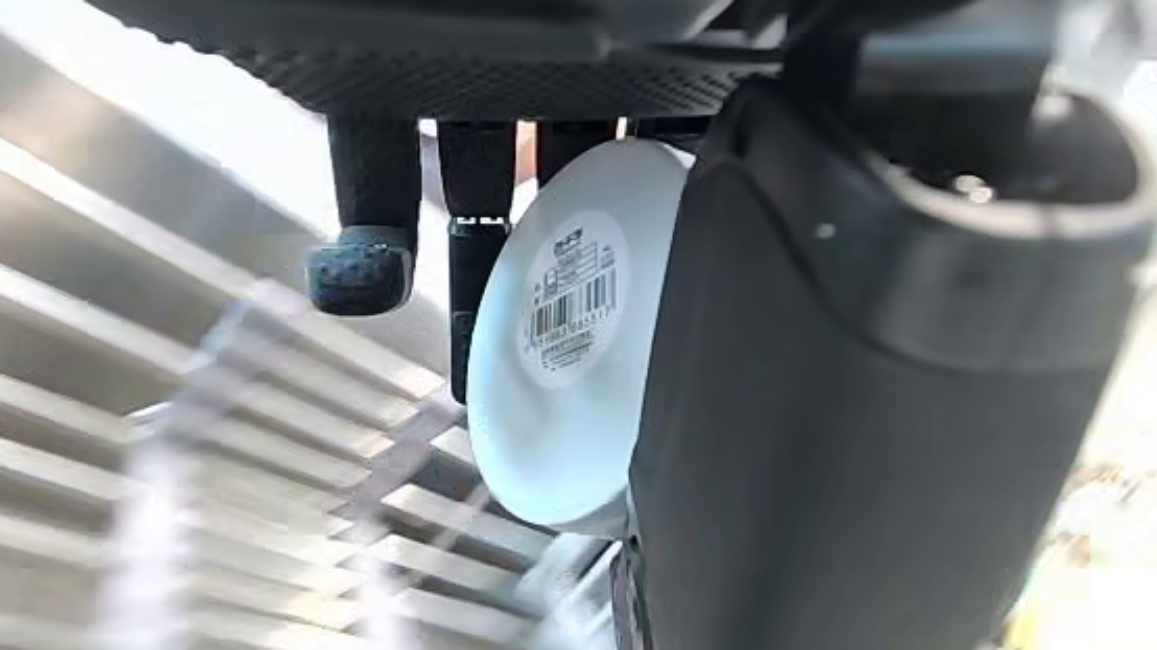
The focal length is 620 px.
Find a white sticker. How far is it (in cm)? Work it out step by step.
Location: (579, 268)
Opposite edges: (563, 385), (586, 211)
Size in the image = √((586 - 563)² + (385 - 211)²) = 176 px
Physical size ≈ 2.7 cm
Depth = focal length × physical size / size in the image = 620 × 2.7 / 176 = 9.5 cm
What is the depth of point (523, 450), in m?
0.099
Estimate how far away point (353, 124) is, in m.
0.131
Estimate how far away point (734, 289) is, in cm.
5.2
